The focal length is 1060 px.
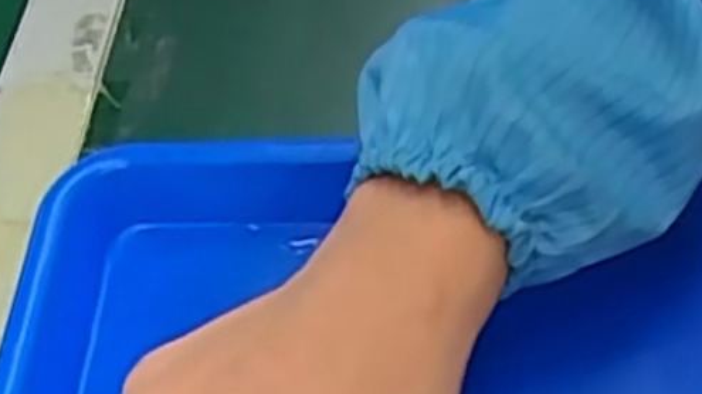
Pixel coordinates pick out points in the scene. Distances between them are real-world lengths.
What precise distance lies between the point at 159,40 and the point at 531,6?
0.556 ft

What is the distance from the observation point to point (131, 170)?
0.376 meters

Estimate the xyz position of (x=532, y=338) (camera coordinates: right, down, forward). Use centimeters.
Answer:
(5.9, 4.6, 34.3)

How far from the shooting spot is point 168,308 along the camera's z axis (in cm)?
38.8

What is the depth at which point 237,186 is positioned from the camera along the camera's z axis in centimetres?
37.7

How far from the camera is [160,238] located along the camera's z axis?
0.385m

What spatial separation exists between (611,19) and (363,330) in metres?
0.140

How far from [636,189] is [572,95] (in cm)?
3.4

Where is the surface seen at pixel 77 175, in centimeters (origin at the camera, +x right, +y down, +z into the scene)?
(-9.3, -0.8, 36.8)

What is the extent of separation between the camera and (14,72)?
1.470ft

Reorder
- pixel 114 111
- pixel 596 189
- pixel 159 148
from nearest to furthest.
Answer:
pixel 596 189
pixel 159 148
pixel 114 111

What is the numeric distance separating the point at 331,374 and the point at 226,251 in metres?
0.123

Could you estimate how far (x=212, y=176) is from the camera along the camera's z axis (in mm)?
376

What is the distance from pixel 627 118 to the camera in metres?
0.313

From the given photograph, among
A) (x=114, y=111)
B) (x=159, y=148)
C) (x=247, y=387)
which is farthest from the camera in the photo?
(x=114, y=111)

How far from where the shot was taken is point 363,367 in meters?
0.273

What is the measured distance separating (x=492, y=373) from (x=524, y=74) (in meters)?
0.097

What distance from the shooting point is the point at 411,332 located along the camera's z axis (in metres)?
0.280

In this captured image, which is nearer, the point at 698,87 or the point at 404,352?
the point at 404,352

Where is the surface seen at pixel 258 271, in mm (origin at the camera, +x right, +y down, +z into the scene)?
(-33, 27, 384)

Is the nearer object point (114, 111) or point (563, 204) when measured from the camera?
point (563, 204)

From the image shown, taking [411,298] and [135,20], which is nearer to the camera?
[411,298]

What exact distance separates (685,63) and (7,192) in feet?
0.816
